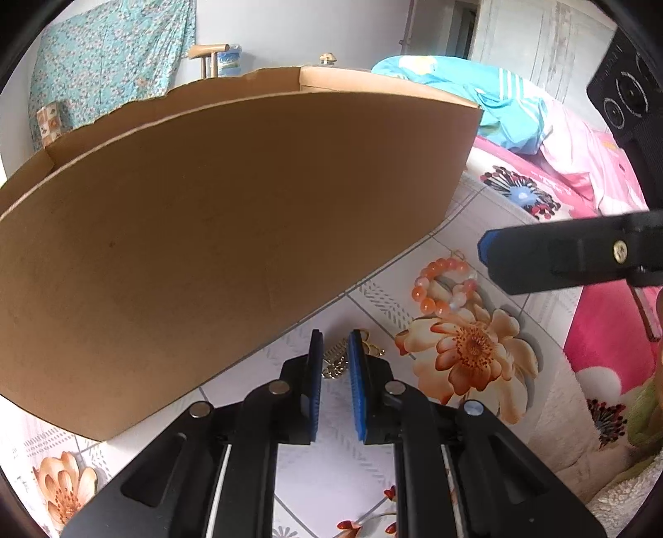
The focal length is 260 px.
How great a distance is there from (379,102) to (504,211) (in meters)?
0.226

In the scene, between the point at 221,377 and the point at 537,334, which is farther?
the point at 537,334

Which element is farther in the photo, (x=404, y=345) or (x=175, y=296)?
(x=404, y=345)

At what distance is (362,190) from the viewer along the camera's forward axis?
9.4 centimetres

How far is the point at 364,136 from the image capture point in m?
0.073

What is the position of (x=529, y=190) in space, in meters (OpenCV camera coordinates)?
(0.264, -0.118, 0.250)

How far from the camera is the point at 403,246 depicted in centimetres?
17.5

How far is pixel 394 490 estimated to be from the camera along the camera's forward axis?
0.083 metres

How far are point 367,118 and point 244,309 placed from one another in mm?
81

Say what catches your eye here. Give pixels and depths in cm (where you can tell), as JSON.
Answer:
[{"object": "gold earring", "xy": [337, 361], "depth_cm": 12.6}, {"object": "cardboard box", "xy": [216, 232], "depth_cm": 6.1}, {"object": "orange bead bracelet", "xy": [444, 286]}]

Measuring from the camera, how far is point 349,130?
2.64 inches

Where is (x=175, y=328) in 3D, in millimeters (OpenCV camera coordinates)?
(-52, 16, 72)

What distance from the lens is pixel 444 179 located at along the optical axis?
15.0cm

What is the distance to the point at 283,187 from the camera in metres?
0.067

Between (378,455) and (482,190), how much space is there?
0.891 ft

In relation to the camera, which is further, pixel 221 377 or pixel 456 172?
pixel 456 172

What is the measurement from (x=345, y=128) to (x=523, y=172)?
412 mm

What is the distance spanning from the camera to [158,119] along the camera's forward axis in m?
0.165
